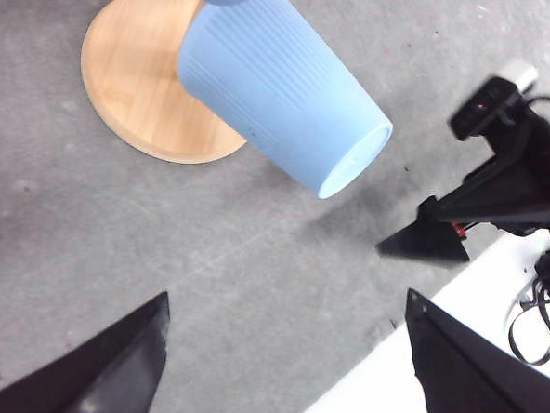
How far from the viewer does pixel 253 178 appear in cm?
37.9

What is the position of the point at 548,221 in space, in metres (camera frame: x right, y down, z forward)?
(0.193, 0.011, 0.294)

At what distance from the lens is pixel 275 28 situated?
21.6 centimetres

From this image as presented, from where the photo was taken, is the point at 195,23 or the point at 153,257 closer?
the point at 195,23

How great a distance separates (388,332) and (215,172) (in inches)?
8.85

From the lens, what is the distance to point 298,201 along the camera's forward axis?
1.291ft

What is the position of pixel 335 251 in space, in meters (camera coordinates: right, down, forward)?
(0.058, 0.043, 0.400)

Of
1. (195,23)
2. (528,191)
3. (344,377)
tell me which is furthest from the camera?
(344,377)

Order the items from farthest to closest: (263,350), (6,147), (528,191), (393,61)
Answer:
(393,61)
(263,350)
(6,147)
(528,191)

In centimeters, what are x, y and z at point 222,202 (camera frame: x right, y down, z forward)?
(-4.5, -0.4, 36.3)

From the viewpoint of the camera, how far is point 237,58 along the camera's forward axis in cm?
21.8

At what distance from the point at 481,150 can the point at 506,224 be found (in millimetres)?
211

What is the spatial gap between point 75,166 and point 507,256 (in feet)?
1.51

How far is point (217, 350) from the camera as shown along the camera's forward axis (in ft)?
1.11

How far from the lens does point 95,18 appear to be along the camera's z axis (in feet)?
1.14

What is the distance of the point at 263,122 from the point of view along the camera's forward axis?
0.748 feet

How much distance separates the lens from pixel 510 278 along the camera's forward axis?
1.589 ft

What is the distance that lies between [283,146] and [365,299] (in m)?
0.23

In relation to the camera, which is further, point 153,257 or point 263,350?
point 263,350

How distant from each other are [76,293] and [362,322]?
0.25 m

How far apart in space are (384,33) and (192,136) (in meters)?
0.27

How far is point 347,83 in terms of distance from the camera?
9.03 inches

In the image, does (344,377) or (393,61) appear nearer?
(344,377)
